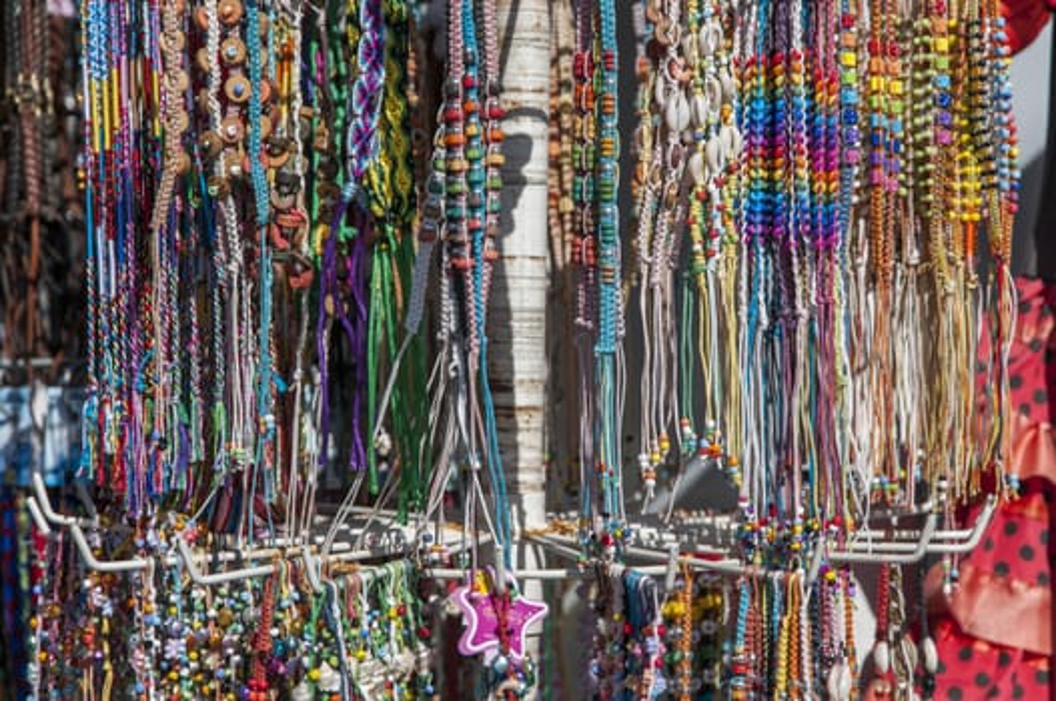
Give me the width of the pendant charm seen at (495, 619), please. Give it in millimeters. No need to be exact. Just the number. 40
